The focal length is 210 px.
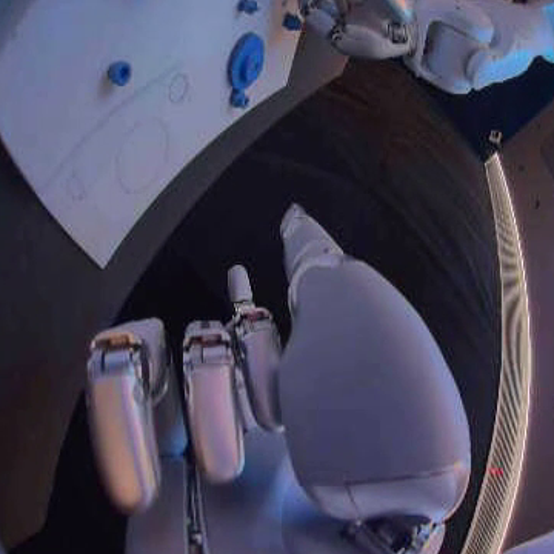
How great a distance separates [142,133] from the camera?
15.6 cm

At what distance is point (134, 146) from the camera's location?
156 mm

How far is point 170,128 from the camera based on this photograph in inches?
7.30

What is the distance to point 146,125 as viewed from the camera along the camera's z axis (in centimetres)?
15.6
